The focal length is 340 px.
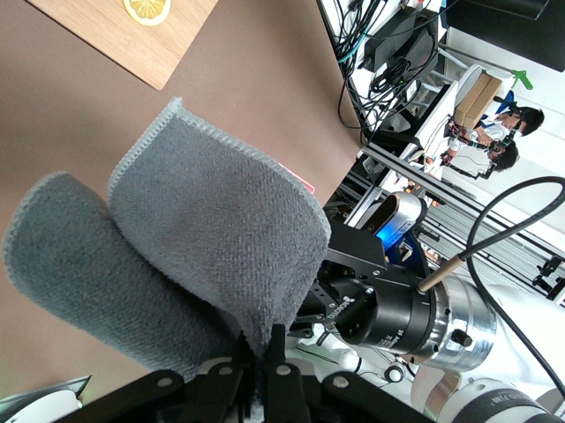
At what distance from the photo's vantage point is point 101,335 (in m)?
0.16

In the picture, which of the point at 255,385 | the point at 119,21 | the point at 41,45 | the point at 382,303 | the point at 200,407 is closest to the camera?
the point at 200,407

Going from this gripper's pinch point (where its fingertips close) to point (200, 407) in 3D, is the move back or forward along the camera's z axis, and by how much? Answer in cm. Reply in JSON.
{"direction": "back", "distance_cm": 7.3}

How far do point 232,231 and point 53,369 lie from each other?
737 mm

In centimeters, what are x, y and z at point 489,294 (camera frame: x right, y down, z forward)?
(17.4, 6.8, 28.9)

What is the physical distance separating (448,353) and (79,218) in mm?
276

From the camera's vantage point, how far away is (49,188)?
0.15 meters

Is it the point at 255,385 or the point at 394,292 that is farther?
the point at 394,292

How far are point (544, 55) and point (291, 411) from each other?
3.481 ft

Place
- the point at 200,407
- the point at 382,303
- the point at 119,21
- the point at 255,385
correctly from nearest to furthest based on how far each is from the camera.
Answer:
the point at 200,407 → the point at 255,385 → the point at 382,303 → the point at 119,21

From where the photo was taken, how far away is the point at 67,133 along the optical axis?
0.43 metres

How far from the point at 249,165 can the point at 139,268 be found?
71 mm

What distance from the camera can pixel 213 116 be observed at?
0.61 meters

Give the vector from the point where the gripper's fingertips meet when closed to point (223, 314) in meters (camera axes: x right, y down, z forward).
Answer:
(-0.020, -0.013, 0.005)

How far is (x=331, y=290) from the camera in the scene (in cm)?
26.5

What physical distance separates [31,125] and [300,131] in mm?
585

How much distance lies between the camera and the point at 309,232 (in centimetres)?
15.5

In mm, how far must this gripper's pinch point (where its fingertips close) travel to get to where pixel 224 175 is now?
83

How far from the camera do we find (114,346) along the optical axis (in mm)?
162

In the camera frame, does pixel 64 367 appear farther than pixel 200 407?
Yes

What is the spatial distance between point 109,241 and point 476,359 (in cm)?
28.6

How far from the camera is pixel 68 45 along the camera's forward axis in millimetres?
377

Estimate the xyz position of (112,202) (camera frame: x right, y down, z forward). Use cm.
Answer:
(-8.1, -0.6, 15.9)

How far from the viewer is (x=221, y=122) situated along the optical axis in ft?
2.07

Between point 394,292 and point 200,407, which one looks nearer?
point 200,407

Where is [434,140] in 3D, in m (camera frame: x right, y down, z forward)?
(0.922, -0.462, 2.100)

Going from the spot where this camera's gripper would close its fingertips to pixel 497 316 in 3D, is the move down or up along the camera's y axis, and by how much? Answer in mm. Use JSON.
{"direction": "down", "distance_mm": 23}
